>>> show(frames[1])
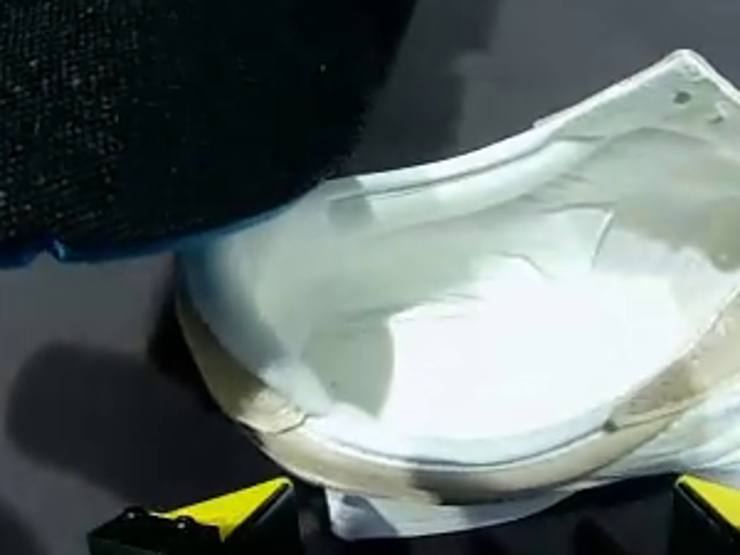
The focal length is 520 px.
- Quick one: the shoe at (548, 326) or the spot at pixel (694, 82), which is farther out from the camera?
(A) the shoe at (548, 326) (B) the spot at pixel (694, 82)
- A
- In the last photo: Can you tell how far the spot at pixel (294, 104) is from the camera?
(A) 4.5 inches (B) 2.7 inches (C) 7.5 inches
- B
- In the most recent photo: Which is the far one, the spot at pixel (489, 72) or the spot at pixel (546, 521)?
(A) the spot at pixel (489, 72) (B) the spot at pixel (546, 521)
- A
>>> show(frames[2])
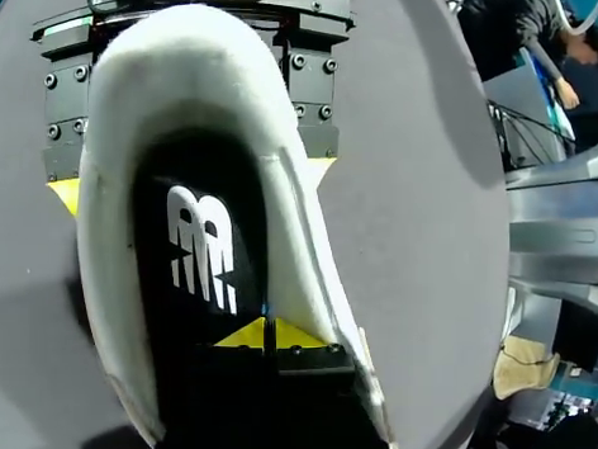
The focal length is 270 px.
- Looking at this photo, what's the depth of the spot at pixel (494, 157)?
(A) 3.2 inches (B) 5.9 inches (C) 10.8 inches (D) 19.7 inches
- C
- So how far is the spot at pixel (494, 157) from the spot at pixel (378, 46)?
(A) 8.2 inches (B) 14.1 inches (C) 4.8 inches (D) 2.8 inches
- A
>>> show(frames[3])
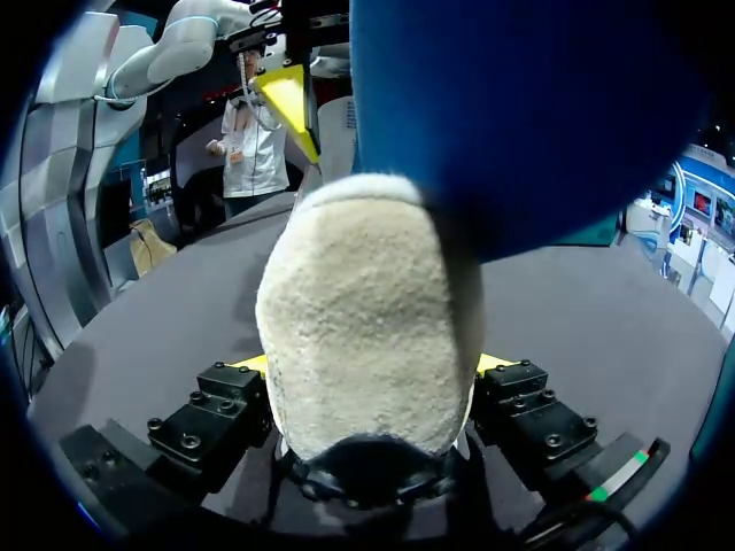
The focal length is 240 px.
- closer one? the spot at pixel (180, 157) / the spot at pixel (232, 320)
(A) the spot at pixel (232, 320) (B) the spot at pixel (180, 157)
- A
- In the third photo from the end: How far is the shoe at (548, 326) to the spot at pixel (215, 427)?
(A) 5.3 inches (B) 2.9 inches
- A
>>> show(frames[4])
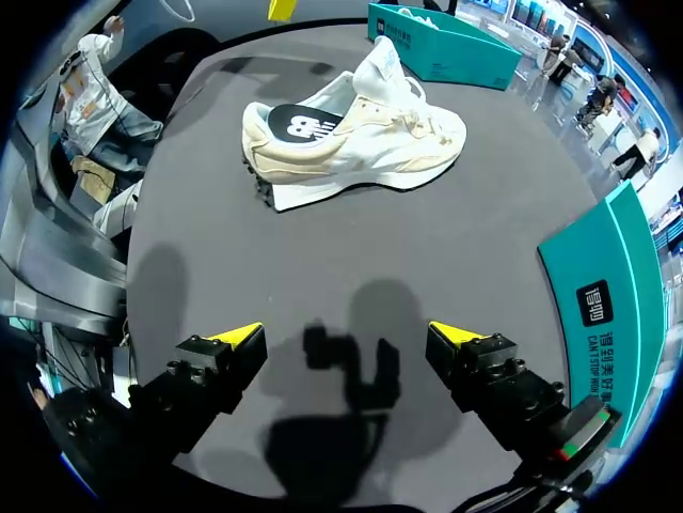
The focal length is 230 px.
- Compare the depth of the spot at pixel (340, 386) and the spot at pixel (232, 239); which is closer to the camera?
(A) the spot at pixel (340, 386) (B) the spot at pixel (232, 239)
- A
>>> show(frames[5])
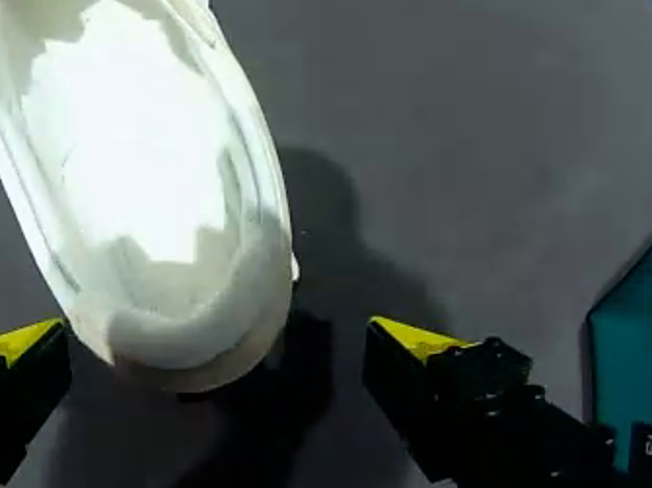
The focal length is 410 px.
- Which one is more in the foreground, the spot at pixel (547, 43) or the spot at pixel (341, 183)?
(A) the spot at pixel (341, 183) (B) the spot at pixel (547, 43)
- A
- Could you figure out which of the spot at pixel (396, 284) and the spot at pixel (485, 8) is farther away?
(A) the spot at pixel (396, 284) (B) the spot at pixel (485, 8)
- B
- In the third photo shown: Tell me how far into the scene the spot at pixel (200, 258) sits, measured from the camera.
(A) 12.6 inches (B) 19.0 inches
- A
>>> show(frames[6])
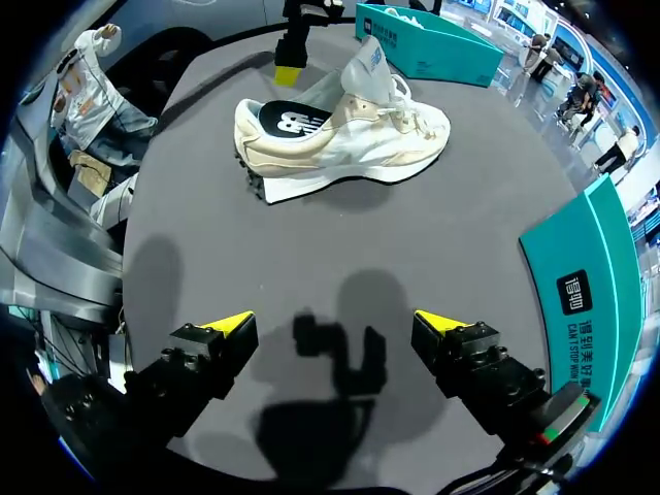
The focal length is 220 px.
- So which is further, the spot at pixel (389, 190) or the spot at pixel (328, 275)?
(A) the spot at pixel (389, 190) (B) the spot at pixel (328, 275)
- A
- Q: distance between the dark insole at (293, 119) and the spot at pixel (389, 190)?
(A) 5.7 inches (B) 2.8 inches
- A
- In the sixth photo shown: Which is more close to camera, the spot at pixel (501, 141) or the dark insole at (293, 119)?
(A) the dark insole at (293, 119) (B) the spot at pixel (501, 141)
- A
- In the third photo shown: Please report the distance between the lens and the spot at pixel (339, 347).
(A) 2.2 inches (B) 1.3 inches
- A
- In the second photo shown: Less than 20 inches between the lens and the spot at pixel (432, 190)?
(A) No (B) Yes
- B
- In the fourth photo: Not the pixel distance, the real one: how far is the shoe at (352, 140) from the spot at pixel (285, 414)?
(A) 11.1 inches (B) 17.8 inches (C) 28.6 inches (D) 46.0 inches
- A
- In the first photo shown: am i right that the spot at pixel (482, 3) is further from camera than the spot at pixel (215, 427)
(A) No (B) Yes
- B
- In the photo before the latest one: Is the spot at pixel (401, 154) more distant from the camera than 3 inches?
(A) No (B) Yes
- B
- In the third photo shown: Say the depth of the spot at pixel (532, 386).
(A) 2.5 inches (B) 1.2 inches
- A
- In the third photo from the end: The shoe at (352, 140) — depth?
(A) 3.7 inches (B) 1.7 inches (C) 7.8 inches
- C
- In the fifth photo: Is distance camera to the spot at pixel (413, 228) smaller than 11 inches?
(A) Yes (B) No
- A
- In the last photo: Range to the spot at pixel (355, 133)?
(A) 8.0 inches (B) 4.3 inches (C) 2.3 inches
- A
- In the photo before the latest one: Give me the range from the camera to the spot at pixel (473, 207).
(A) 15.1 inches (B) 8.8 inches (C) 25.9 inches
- B
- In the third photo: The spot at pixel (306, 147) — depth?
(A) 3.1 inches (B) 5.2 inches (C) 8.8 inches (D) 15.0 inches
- A
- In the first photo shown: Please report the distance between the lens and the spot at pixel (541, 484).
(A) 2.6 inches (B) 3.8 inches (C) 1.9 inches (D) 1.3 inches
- B
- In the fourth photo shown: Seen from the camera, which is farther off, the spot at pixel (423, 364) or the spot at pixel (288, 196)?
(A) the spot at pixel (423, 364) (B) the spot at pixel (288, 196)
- B
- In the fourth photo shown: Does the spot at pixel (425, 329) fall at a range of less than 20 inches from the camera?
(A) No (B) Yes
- B
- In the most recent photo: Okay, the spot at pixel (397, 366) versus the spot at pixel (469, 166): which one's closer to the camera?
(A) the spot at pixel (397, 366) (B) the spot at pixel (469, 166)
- A
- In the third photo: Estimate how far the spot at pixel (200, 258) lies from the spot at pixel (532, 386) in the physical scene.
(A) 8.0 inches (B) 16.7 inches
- B
